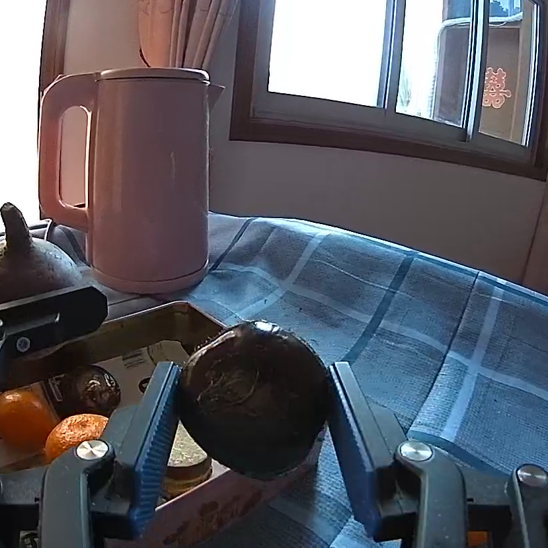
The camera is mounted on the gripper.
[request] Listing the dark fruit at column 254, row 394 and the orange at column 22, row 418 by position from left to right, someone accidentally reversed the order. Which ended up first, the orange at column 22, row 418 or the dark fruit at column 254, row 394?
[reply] The dark fruit.
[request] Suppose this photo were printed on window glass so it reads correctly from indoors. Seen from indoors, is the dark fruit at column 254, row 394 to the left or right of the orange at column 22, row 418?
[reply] Right.
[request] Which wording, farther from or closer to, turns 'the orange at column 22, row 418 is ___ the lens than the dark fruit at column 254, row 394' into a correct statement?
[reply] Farther from.
